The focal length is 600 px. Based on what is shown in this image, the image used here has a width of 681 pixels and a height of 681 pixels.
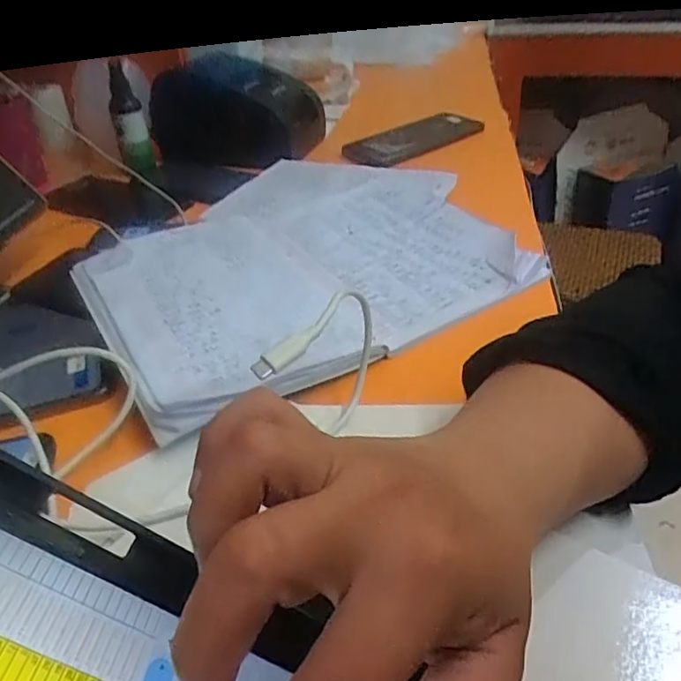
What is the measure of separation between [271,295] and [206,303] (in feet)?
0.155

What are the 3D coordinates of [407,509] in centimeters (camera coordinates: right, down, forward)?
(1.8, 4.7, 16.6)

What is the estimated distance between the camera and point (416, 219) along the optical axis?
21.18 inches

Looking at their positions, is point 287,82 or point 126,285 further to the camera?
point 287,82

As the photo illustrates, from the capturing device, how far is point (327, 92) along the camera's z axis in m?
0.956

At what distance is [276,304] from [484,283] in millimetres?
160

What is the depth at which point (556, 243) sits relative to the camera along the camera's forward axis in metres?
1.174

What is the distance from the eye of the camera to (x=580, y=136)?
1270 millimetres

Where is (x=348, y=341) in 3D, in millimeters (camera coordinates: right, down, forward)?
(6, 1, 398)

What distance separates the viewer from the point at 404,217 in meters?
0.542

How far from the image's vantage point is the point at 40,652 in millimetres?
159

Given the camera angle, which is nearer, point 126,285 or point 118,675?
point 118,675

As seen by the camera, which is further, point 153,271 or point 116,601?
point 153,271

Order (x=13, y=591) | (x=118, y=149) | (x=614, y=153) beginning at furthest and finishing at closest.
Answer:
1. (x=614, y=153)
2. (x=118, y=149)
3. (x=13, y=591)

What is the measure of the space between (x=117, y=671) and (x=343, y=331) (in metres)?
0.265

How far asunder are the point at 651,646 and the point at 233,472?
18.6 centimetres

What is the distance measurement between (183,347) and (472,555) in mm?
274

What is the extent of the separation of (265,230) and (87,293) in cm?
16.5

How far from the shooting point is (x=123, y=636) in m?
0.174

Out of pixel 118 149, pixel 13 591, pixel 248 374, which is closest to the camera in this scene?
pixel 13 591

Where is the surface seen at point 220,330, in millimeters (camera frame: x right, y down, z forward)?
(-80, -7, 404)

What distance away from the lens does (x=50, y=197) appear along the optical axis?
0.704 m

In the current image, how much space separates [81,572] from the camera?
0.177m
